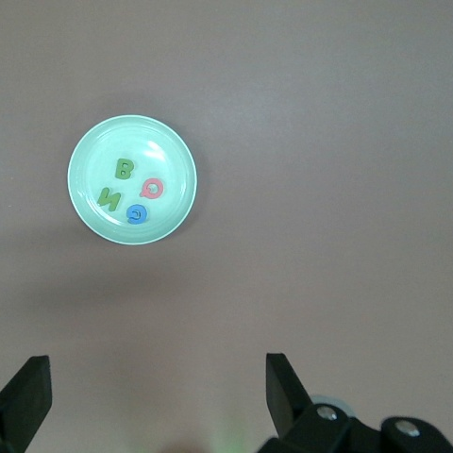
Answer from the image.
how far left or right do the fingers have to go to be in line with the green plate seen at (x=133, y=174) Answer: For the fingers to line up with the green plate seen at (x=133, y=174), the hand should shift 6.3 cm left.
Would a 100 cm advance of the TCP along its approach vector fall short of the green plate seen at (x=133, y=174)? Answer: No.
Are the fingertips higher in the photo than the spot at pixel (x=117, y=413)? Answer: Yes.
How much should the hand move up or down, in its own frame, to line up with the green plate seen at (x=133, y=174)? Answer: The up/down move of the end effector in its own frame that lines it up with the green plate seen at (x=133, y=174) is 9.6 cm up.
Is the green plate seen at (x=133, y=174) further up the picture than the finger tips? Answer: Yes.
